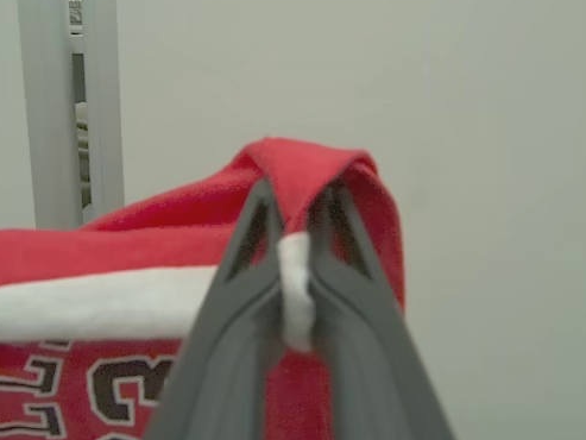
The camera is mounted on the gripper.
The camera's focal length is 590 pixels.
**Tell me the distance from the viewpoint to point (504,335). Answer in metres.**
It's 0.528 m away.

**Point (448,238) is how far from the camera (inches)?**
Estimated at 19.9 in.

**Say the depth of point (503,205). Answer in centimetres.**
Its depth is about 49.4 cm.

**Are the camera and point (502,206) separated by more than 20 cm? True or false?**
true

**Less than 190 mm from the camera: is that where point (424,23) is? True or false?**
false

